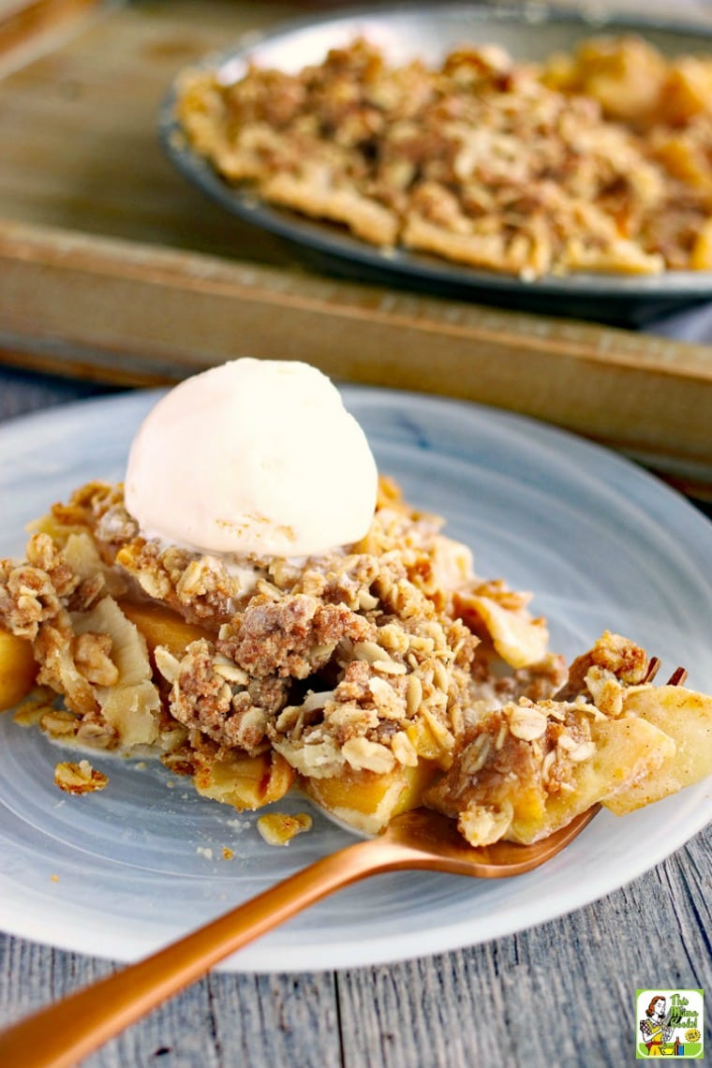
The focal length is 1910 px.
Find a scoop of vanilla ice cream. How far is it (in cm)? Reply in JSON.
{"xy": [253, 465], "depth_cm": 40.7}
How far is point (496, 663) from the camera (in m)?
0.426
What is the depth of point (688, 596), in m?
0.437
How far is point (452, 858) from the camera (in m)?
0.366
